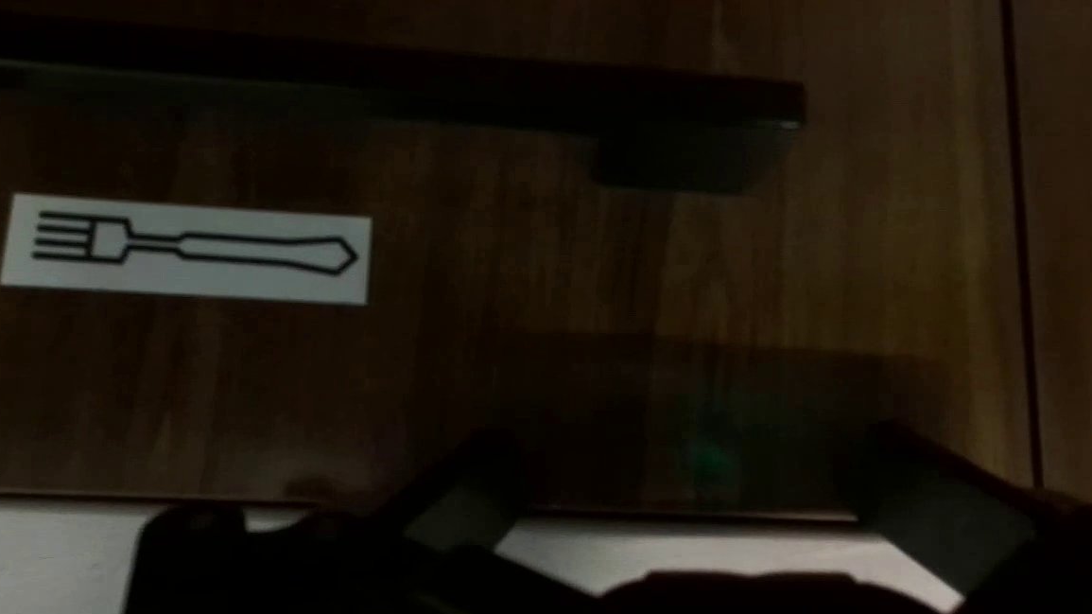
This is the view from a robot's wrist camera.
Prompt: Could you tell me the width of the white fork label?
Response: 2 cm

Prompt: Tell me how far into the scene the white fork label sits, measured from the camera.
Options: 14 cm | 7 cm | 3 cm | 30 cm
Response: 14 cm

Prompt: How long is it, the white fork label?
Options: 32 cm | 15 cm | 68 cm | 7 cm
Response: 7 cm

